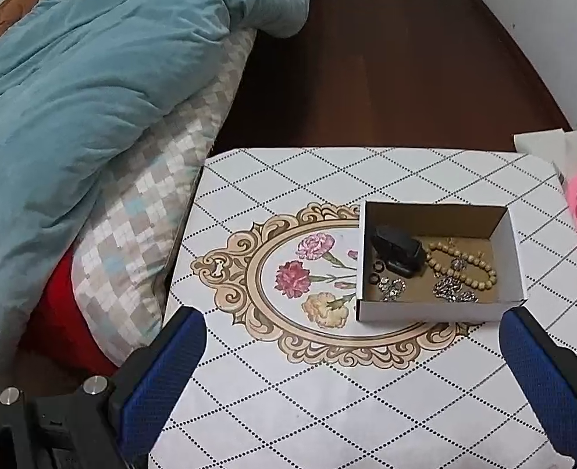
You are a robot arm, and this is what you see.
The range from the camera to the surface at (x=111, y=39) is 47.6 cm.
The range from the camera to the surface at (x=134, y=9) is 53.8 cm.
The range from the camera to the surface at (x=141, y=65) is 46.5 cm.
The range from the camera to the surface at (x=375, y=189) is 48.0 cm.
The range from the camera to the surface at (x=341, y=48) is 143.8 cm.
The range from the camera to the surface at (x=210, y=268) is 45.4 cm.
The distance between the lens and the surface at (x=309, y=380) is 36.7 cm.
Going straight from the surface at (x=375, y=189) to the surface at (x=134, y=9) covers 56.3 cm.
